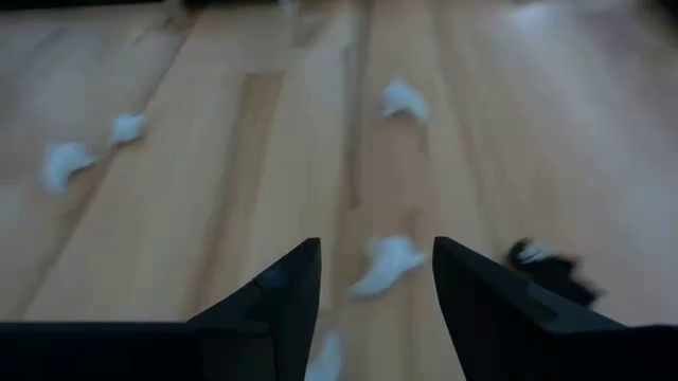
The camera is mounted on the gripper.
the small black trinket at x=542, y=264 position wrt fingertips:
right: 7 centimetres, down: 2 centimetres, forward: 3 centimetres
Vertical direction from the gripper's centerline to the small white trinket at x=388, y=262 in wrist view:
down
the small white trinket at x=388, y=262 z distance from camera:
16 centimetres
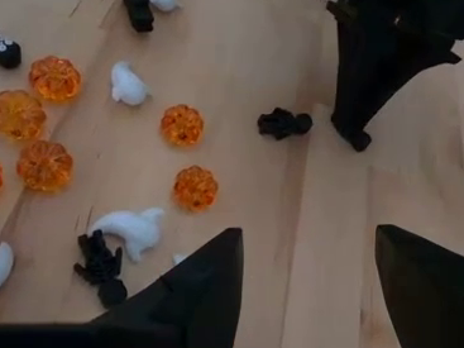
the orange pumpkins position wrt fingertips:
left: 13 centimetres, up: 2 centimetres, forward: 9 centimetres
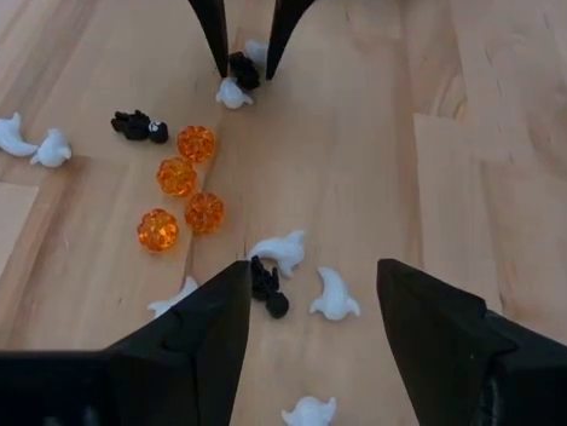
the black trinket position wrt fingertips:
left: 2 centimetres, down: 5 centimetres, forward: 9 centimetres
